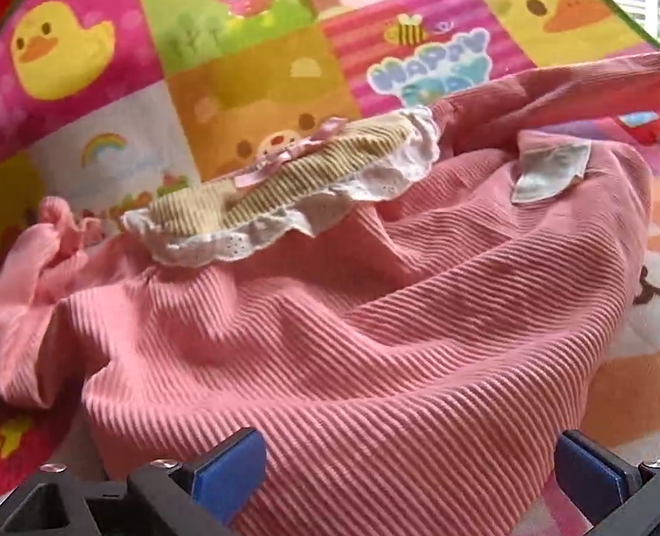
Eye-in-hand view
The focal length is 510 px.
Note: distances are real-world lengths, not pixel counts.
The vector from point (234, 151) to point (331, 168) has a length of 28.8 cm.
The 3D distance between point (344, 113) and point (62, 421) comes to 43.4 cm.
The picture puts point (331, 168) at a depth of 30.8 cm.
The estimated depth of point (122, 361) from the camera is 20.4 cm.
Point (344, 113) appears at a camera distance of 55.3 cm.
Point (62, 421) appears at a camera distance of 23.7 cm.
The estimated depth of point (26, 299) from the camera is 28.5 cm.
